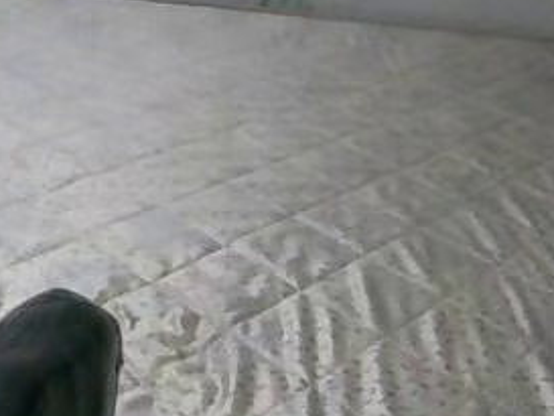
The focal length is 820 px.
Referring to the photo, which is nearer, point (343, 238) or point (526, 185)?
point (343, 238)

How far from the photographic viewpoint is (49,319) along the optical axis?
8.6 centimetres

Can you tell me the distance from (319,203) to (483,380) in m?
0.30

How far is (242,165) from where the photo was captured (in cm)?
95.8

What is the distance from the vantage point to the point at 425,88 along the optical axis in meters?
1.22

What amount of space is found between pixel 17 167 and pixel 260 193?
0.26m

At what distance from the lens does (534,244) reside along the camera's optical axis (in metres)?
0.88

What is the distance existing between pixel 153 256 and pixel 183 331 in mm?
114

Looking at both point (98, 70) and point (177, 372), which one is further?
point (98, 70)

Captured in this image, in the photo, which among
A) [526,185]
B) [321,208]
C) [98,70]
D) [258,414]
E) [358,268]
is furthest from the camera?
[98,70]

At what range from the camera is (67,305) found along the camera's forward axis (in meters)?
0.09

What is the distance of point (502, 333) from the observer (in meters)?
0.74

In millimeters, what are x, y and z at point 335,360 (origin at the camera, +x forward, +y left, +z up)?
(681, -49, -127)

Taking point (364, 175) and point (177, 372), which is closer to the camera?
point (177, 372)

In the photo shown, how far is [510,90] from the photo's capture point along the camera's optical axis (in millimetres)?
1256

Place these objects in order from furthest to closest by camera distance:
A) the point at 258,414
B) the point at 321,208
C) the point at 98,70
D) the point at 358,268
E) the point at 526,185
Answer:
the point at 98,70
the point at 526,185
the point at 321,208
the point at 358,268
the point at 258,414

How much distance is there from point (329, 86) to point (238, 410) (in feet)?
2.17

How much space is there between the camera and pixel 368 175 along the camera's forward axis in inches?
38.21

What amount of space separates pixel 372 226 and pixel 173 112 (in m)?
0.33

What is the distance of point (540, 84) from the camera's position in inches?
50.62

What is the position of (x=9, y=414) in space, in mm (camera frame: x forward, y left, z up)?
(68, 22, -17)

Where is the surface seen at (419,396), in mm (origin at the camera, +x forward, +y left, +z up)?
(654, -114, -152)

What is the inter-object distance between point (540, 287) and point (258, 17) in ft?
2.53
